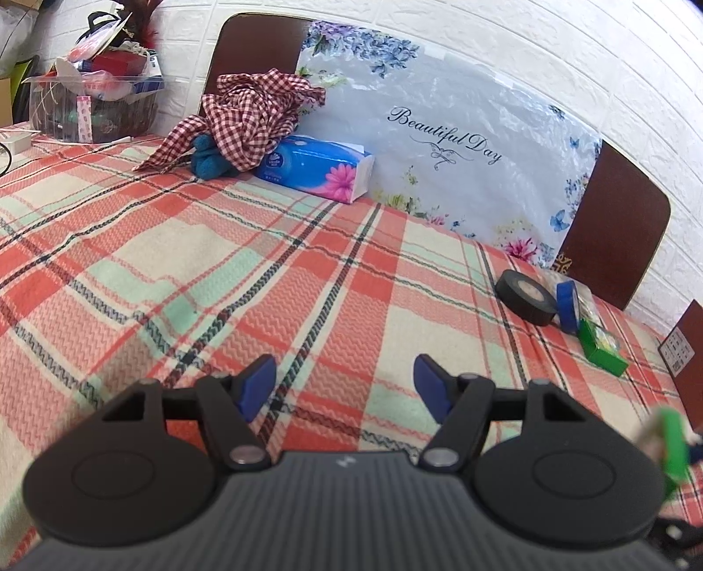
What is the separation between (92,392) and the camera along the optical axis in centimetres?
10.0

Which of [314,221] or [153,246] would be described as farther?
[314,221]

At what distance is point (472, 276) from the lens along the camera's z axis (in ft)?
1.10

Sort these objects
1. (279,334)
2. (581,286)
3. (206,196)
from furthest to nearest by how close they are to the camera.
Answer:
(581,286), (206,196), (279,334)

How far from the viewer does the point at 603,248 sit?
422mm

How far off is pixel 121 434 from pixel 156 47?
0.71 metres

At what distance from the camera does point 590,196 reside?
0.40 metres

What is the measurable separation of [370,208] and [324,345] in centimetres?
26.9

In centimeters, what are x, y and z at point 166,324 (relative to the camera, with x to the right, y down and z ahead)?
(-9.4, 2.2, 15.6)

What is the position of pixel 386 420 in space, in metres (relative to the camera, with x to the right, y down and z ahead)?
(0.022, 0.068, 0.152)

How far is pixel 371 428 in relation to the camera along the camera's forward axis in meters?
0.15

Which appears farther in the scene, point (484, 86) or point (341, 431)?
point (484, 86)

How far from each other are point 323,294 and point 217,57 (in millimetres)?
487

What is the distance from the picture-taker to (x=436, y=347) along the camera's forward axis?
215 millimetres

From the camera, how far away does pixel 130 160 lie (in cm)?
34.3

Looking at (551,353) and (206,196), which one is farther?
(206,196)

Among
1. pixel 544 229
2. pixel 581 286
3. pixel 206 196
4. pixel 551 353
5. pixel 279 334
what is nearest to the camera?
pixel 279 334

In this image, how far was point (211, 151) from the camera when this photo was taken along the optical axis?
33.1cm

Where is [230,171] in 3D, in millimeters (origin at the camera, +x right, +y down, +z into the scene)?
(-144, -145, 387)

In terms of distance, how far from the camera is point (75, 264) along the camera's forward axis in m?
0.17

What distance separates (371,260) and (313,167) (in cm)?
16.6

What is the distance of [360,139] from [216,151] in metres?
0.21

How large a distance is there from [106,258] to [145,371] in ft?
0.35
